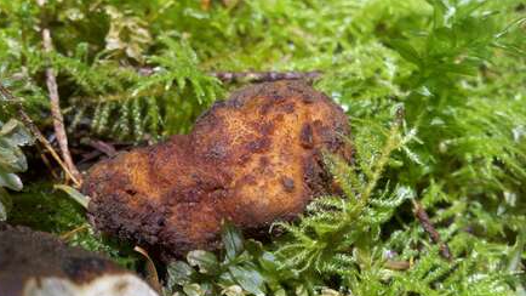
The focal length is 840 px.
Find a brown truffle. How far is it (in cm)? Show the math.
Position in the image: (222, 169)
Endpoints: (96, 222), (346, 120)
Size in the image = √((346 - 96)² + (222 - 120)²) = 270 px
Real size ≈ 4.5 cm
Distance from the camera = focal length × real size / size in the image = 840 × 4.5 / 270 = 14.0 cm
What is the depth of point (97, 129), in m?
0.168
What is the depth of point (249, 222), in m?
0.138
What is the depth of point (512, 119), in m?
0.173
